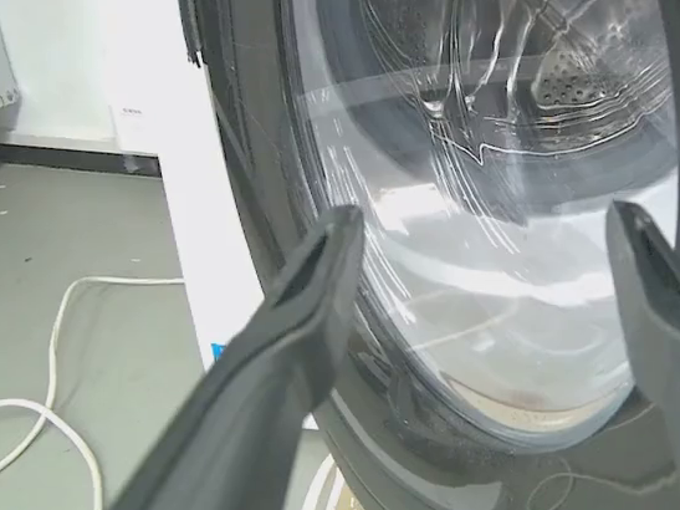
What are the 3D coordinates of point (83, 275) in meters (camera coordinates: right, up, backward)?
(-0.373, -0.026, -1.037)

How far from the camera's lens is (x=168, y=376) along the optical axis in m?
0.84

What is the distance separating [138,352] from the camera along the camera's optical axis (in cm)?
88.2

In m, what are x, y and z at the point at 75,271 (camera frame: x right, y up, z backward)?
(-0.390, -0.021, -1.051)

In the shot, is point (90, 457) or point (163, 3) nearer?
point (163, 3)

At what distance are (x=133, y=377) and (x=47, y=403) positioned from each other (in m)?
0.09

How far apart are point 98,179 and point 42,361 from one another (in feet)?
1.63

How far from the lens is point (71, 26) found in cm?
115.7

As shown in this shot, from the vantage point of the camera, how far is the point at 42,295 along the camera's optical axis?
1.01m

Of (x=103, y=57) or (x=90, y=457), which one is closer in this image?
(x=90, y=457)

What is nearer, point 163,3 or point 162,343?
point 163,3

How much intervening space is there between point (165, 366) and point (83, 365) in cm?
10.4

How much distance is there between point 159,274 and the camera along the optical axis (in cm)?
102.0

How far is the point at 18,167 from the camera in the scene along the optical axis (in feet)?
4.48

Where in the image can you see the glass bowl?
(480, 67)

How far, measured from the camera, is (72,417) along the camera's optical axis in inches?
31.81

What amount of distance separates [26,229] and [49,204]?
0.264ft

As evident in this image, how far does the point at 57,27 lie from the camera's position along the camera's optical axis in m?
1.16
